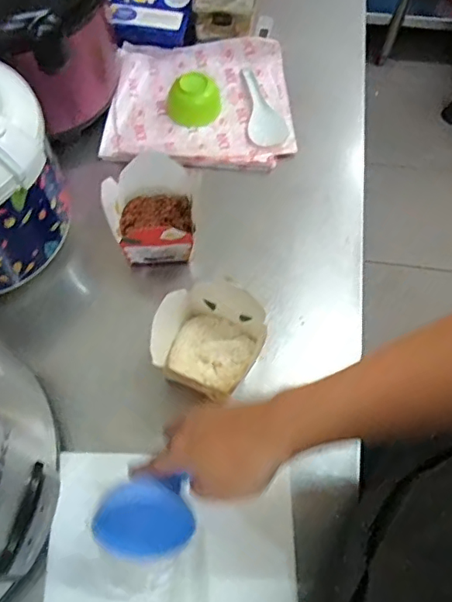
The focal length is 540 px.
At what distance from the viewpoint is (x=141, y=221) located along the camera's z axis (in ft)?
2.469

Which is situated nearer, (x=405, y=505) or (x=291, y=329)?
(x=405, y=505)

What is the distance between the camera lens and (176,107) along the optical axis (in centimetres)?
86.8

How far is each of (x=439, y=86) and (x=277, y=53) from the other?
1289mm

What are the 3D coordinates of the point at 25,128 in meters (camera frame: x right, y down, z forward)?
(-0.224, -0.193, 0.590)

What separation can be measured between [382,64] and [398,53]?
0.064 m

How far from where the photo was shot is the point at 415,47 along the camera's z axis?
1986 millimetres

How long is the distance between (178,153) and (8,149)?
1.058ft

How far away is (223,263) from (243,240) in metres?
0.051

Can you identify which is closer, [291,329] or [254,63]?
[291,329]

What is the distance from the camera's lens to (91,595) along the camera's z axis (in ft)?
1.916

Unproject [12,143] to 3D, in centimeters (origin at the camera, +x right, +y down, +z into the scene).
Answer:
(-23.2, -17.1, 57.4)

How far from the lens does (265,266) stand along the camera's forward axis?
80.6 cm

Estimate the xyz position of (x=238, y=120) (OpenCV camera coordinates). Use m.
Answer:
(0.019, -0.293, 0.884)

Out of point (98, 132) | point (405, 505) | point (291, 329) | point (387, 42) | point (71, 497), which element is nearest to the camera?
point (405, 505)

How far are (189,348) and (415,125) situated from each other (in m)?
1.606

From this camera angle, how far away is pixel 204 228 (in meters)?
0.813

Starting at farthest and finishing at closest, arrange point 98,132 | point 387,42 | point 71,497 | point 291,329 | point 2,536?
point 387,42, point 98,132, point 291,329, point 71,497, point 2,536

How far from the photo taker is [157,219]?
0.758 meters

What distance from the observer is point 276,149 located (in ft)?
2.793

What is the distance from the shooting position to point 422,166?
6.359 ft

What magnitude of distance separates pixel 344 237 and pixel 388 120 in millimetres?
1341

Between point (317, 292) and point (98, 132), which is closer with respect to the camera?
point (317, 292)
